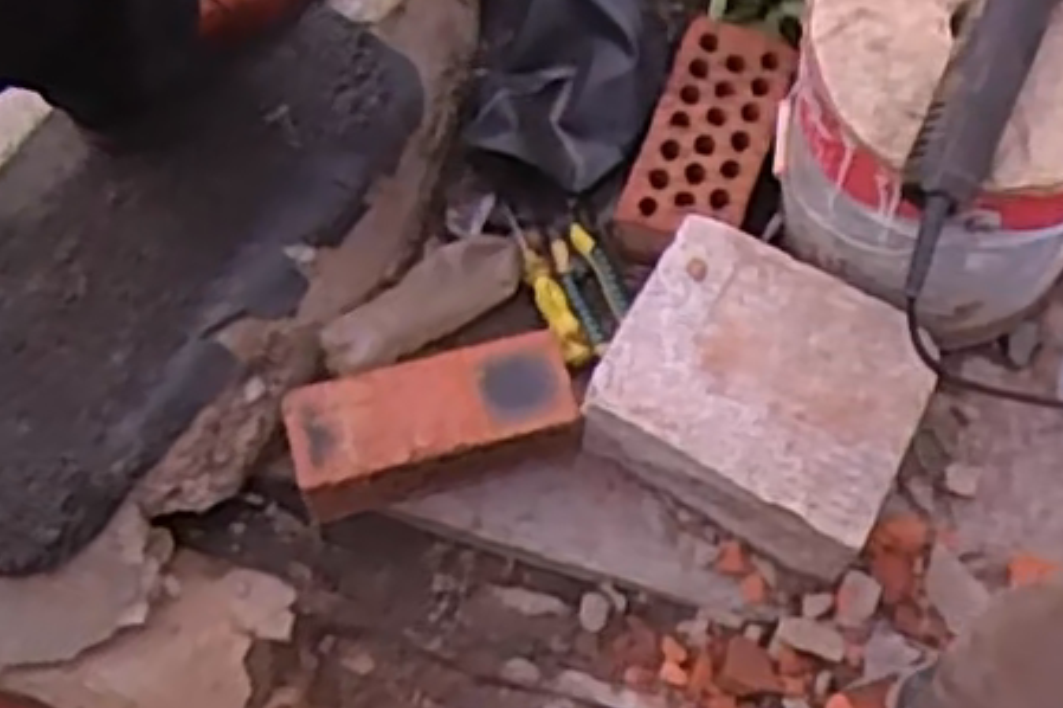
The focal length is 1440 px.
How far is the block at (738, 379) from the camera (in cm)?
121.9
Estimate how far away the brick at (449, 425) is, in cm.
122.1
